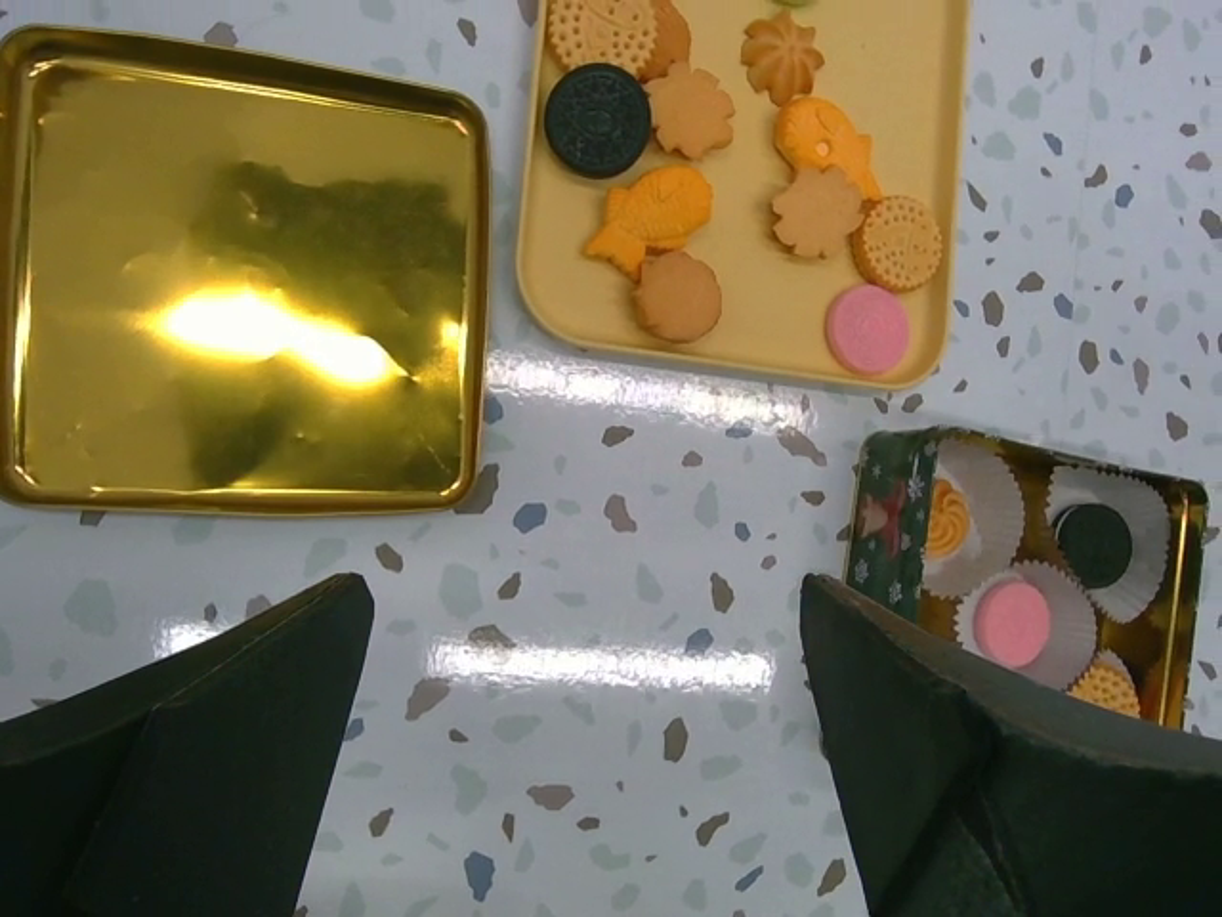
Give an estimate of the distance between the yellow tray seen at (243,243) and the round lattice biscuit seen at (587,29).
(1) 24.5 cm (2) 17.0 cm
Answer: 2
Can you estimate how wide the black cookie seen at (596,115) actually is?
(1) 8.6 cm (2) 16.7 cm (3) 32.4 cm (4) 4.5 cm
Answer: 4
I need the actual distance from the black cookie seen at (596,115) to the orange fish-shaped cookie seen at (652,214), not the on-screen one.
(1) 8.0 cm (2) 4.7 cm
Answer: 2
